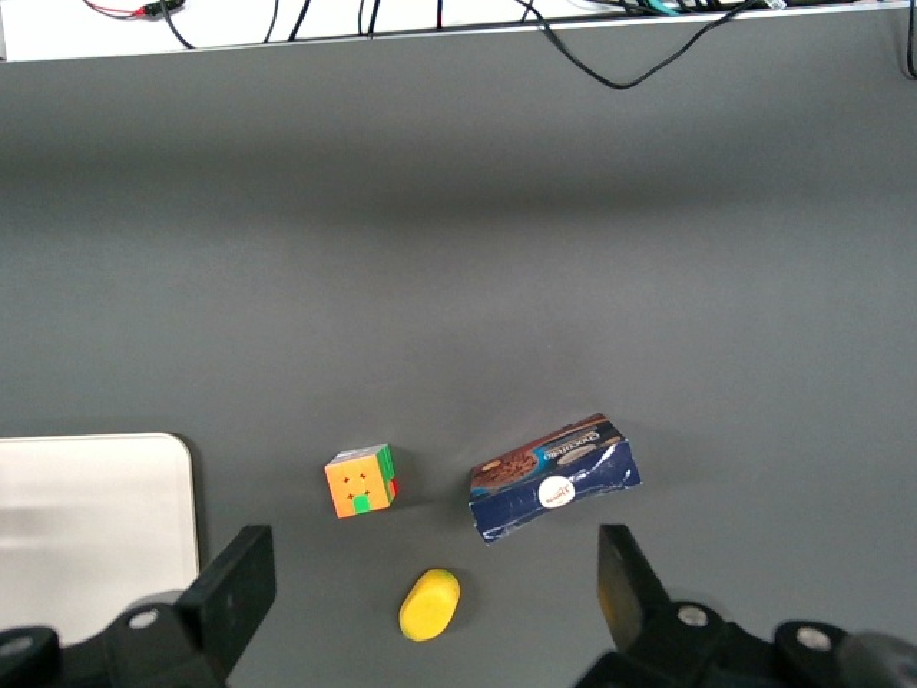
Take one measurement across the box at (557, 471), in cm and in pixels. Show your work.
Actual span ≈ 15.4 cm
Opposite edges: (470, 507), (628, 444)
Span in pixels = sqrt((628 - 470)^2 + (507 - 444)^2) = 170 px
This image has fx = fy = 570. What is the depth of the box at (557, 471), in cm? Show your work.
Depth = focal length * actual span / span in pixels = 570 * 15.4 / 170 = 51.6 cm
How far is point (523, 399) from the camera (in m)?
0.622
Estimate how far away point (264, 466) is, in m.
0.633
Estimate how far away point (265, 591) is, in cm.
13.4
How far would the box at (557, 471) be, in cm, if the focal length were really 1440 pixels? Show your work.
Depth = focal length * actual span / span in pixels = 1440 * 15.4 / 170 = 130.4 cm
